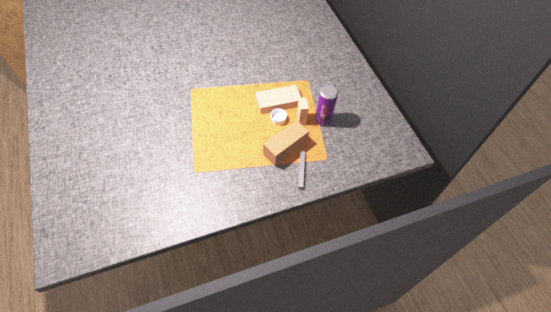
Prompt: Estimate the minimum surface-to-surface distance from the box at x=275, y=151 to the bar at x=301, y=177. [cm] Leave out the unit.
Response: 1.4

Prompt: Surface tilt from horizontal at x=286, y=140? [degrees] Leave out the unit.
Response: 0

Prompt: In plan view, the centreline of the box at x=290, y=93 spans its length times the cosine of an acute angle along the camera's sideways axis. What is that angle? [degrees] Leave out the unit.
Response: 16

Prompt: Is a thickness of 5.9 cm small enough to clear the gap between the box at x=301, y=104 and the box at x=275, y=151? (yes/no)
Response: no

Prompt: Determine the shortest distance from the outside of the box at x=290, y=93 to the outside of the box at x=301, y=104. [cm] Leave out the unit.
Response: 2.7

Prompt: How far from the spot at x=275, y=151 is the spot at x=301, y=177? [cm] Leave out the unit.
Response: 10.3

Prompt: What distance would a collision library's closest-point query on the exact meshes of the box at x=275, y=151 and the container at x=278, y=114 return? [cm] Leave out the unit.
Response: 4.3

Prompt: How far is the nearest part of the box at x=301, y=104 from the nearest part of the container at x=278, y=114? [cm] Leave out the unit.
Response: 3.5

